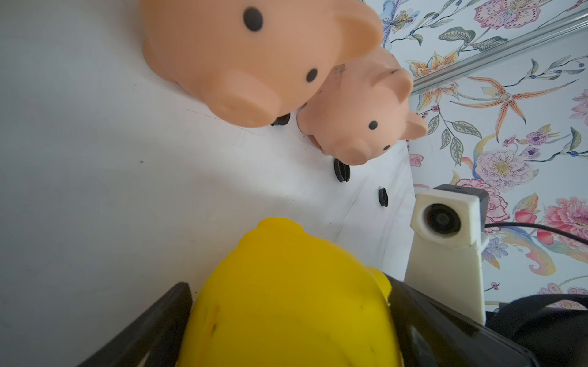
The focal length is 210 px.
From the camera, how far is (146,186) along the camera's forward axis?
0.109 metres

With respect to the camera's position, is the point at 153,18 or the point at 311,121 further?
the point at 311,121

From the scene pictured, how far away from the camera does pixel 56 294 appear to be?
81 mm

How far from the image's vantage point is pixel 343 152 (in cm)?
19.7

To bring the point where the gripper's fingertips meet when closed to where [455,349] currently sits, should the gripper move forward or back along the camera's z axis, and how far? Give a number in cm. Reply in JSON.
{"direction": "back", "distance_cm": 3.4}

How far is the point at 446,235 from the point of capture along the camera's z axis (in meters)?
0.124

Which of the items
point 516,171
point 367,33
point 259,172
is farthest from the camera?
point 516,171

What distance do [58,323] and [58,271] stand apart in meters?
0.018

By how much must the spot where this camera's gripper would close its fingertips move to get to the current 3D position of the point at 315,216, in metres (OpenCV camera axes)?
(0.026, -0.012, 0.129)

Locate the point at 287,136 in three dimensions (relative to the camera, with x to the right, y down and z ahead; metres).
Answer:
(-0.004, -0.040, 0.208)

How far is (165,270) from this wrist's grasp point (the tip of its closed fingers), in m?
0.069

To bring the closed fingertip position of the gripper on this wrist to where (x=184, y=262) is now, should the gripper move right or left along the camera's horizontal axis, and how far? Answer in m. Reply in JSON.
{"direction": "left", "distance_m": 0.061}

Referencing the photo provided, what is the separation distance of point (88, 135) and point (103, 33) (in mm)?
52

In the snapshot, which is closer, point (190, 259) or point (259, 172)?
point (190, 259)

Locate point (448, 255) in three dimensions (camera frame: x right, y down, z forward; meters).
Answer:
(0.095, 0.044, 0.125)

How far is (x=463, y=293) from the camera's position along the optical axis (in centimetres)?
11.9

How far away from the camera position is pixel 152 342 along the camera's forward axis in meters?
0.070

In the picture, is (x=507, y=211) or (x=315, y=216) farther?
(x=507, y=211)

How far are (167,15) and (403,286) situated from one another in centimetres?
14.1

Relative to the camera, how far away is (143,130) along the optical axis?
11.2 centimetres

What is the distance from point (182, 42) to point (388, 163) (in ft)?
1.604

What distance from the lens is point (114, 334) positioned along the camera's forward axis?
0.091 metres

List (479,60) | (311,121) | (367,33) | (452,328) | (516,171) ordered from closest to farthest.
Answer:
(452,328) < (367,33) < (311,121) < (516,171) < (479,60)

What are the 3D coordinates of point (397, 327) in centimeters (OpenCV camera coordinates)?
(4.7, 6.2, 9.1)

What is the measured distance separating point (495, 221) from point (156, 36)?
0.849 meters

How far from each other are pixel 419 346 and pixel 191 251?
0.118 metres

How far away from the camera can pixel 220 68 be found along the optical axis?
0.279ft
